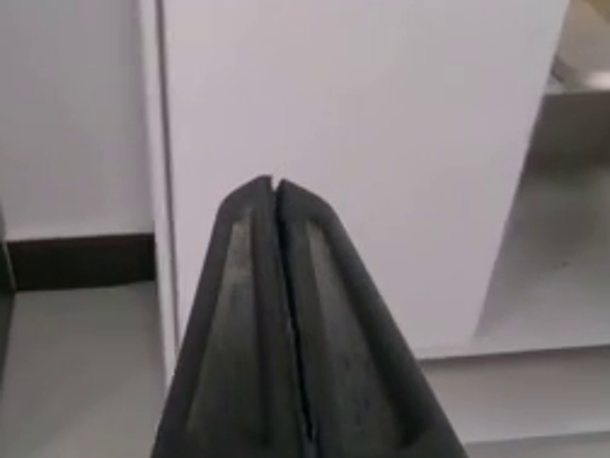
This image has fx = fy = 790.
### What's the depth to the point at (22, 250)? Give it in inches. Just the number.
33

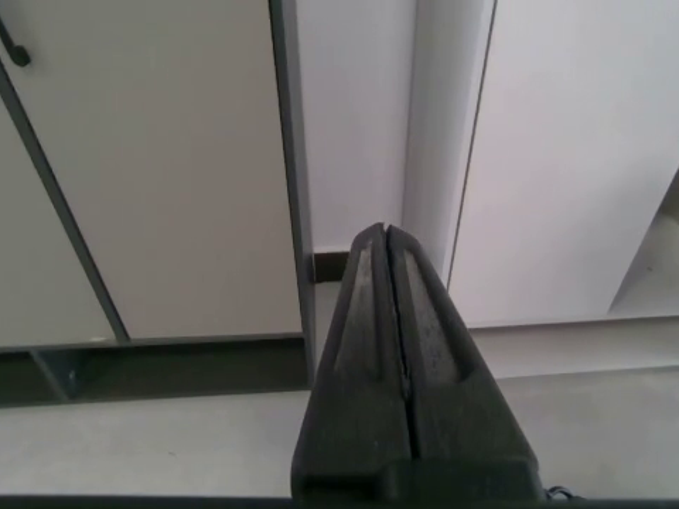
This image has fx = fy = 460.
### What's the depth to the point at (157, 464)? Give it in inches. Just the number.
25

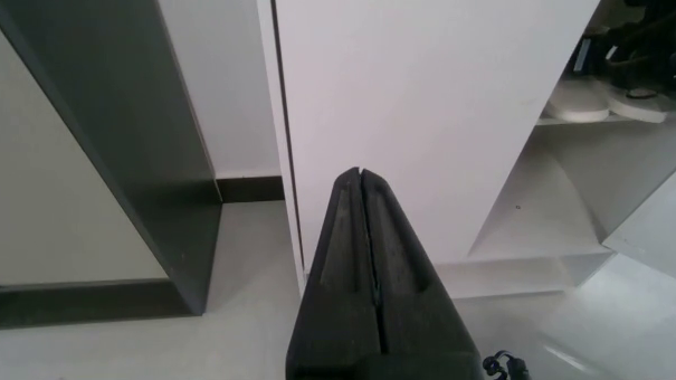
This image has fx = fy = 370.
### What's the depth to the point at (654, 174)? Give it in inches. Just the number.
18

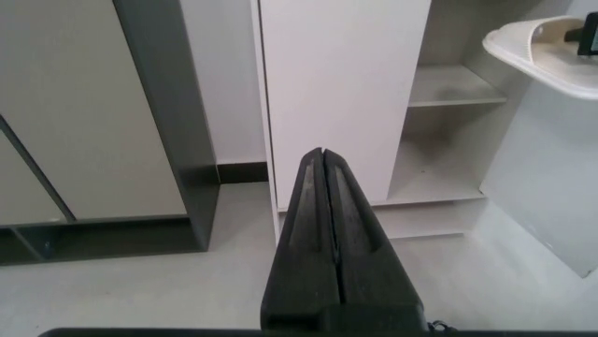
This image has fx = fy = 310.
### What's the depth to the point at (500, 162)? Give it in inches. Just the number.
24

